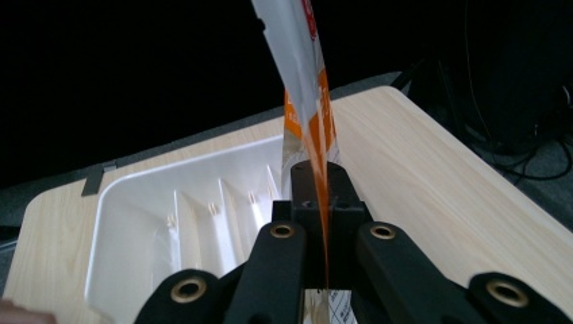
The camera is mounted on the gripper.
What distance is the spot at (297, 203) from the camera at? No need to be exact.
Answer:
approximately 8 centimeters
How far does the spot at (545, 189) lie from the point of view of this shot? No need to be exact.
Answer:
approximately 115 centimeters
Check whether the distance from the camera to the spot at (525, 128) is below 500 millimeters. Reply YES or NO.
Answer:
NO
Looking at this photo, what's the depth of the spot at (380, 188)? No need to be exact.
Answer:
approximately 38 centimeters
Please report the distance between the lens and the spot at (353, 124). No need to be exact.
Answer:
approximately 47 centimeters
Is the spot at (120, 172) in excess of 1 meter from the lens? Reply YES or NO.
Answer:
NO
